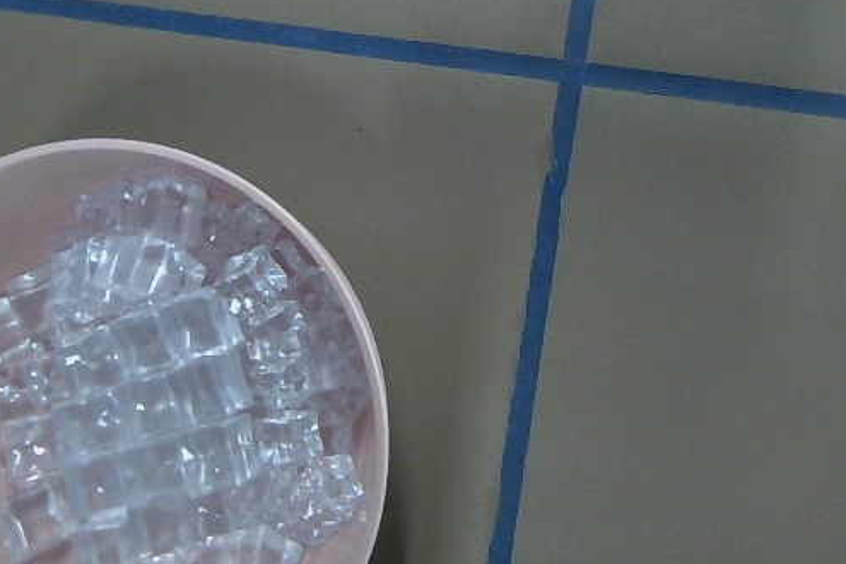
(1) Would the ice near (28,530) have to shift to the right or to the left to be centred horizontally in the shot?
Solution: right
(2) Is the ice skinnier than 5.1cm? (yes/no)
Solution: Yes.
